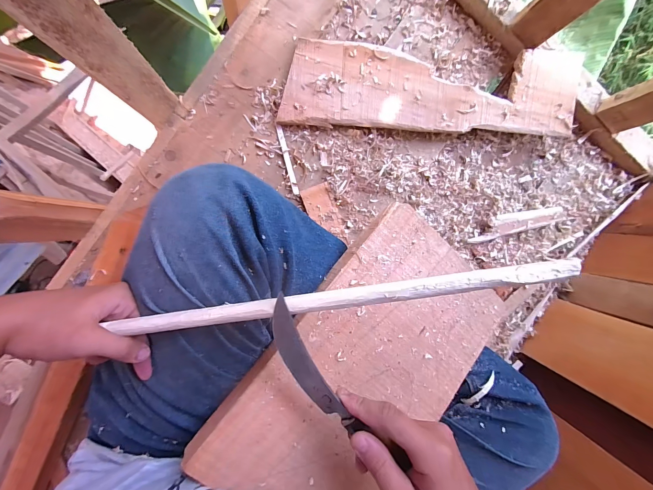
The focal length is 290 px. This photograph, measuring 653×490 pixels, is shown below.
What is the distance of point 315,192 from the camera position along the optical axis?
1.532 feet

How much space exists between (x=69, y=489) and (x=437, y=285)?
0.409 meters

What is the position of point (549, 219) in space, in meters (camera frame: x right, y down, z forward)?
(0.386, -0.044, 0.511)

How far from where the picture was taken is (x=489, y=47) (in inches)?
18.94

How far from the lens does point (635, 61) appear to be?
5.843ft

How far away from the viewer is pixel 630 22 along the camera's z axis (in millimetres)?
1694

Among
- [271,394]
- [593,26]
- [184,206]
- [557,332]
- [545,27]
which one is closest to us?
[184,206]

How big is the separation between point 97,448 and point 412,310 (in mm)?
375

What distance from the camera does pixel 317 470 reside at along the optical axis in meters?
0.285

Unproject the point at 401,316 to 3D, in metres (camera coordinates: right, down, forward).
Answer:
(0.080, 0.076, 0.315)

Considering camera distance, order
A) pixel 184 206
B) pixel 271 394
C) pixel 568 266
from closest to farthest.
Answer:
pixel 568 266 → pixel 184 206 → pixel 271 394

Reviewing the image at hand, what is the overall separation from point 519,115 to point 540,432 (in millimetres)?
443

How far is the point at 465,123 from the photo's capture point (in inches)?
18.20

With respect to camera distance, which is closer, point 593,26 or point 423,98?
point 423,98

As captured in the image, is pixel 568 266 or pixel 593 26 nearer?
pixel 568 266

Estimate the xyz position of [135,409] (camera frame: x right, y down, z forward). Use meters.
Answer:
(-0.190, 0.163, 0.293)

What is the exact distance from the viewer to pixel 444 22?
474 mm

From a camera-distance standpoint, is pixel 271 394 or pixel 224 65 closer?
pixel 271 394

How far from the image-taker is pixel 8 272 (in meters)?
1.169

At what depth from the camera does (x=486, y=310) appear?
352mm

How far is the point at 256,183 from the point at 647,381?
0.526 meters

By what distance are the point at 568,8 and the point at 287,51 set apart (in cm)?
38.4

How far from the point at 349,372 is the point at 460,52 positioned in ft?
1.705
